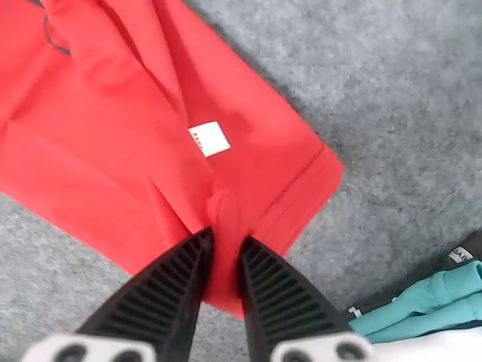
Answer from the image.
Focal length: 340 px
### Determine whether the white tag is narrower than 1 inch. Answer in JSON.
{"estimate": true}

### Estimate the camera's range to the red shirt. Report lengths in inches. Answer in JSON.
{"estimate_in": 7.2}

